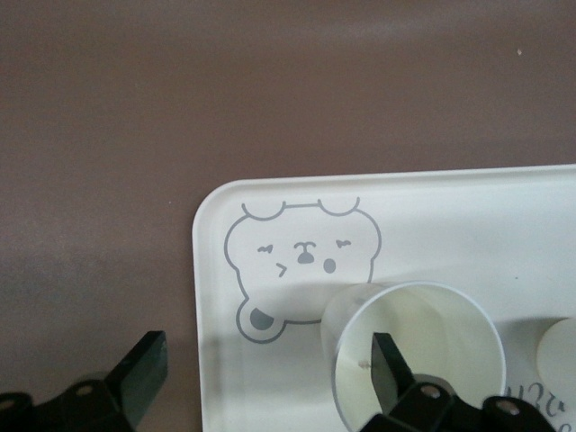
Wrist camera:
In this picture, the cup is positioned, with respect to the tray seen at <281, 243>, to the right.
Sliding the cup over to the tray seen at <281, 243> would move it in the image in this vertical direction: up.
